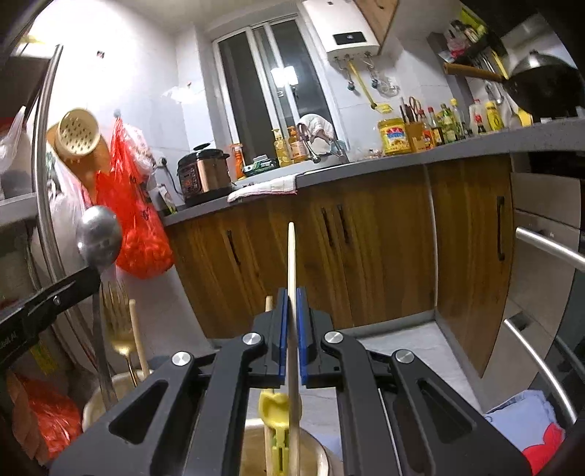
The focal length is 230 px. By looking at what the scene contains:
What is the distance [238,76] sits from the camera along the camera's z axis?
138.7 cm

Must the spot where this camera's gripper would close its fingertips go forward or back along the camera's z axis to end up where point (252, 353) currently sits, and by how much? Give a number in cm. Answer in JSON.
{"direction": "back", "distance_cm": 5.6}

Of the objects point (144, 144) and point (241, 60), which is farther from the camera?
point (241, 60)

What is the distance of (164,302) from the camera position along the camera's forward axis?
2.998ft

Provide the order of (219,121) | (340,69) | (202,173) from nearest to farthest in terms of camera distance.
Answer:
(202,173), (340,69), (219,121)

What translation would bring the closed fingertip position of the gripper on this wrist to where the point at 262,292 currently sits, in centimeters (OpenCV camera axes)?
(-12.3, 19.5, 85.6)

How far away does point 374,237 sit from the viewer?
838 millimetres

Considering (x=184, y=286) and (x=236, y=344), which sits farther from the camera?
(x=184, y=286)

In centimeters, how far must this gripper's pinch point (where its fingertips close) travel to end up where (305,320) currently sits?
3.9

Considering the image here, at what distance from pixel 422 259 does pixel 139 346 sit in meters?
0.964

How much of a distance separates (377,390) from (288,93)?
1.733 metres

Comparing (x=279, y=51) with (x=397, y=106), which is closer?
(x=397, y=106)

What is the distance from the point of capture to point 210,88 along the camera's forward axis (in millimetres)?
1286

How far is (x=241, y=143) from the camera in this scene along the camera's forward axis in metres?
1.499

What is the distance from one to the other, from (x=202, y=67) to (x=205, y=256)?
135.1 cm

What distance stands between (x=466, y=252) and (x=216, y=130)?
151.8 cm

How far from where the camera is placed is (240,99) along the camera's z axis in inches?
56.62

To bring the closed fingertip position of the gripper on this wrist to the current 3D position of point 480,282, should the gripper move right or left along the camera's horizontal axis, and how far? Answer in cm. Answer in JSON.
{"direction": "right", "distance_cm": 54.6}

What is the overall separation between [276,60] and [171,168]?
114.1 centimetres

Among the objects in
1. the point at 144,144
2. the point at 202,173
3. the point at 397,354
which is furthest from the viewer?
the point at 202,173

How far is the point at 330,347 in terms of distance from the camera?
0.244 feet

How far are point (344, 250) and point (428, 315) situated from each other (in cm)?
55.1

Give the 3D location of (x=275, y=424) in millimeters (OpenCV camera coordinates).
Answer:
(-8, 104, 96)

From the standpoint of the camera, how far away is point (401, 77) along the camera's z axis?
39.72 inches

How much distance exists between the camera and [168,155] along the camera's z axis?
1.094 meters

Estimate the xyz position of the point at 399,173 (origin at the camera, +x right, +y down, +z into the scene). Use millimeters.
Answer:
(416, -254, 757)

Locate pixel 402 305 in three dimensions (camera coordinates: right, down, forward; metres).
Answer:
(0.504, 0.290, 0.894)
